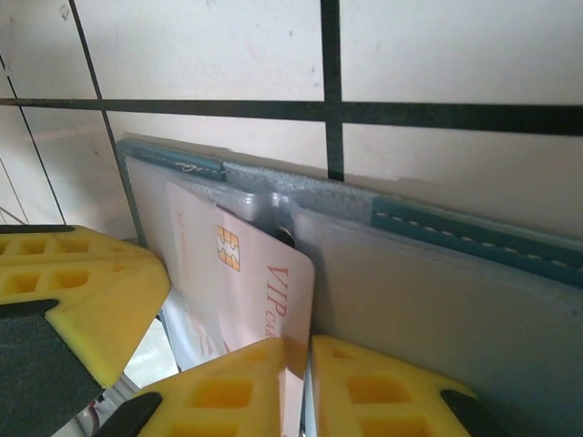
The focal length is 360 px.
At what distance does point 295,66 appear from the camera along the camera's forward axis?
70mm

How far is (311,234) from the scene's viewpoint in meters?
0.078

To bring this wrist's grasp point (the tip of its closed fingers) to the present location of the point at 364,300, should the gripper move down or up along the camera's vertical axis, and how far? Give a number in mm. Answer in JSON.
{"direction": "up", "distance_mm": 18}

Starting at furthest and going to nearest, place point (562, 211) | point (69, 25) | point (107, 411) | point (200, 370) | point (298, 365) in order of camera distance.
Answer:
point (107, 411) → point (69, 25) → point (298, 365) → point (200, 370) → point (562, 211)

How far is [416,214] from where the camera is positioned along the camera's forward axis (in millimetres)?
64

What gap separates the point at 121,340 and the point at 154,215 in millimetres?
42

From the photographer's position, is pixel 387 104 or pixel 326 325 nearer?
pixel 387 104

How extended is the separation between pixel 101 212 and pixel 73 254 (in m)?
0.056

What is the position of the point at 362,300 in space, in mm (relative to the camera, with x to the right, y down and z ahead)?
(15, 16, 75)

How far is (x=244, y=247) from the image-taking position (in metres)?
0.090

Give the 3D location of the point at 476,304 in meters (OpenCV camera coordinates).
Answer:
(0.032, 0.014, 0.061)

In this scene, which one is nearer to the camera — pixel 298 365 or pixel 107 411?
pixel 298 365

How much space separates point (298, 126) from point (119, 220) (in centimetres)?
11.6

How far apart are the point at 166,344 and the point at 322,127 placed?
0.505 ft

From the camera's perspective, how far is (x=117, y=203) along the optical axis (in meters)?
0.154

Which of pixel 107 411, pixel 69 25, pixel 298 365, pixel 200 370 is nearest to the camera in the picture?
pixel 200 370

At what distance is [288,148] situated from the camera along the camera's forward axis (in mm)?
79

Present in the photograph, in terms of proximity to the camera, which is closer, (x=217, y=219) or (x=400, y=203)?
(x=400, y=203)

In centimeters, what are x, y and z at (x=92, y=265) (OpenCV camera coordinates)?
(-6.4, 1.4, 11.5)

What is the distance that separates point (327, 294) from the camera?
0.081m

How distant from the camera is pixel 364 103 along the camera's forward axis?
0.209 ft

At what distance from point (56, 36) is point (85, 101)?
0.079ft

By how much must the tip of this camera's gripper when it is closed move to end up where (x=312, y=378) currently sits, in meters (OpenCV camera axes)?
(0.003, 0.004, -0.005)

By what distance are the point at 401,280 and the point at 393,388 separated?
0.021 metres

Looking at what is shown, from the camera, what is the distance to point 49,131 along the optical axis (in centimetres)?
17.5

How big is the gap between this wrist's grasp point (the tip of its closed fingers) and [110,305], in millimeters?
59

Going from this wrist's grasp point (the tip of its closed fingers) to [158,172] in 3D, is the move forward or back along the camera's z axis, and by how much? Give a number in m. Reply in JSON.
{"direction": "forward", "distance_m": 0.017}
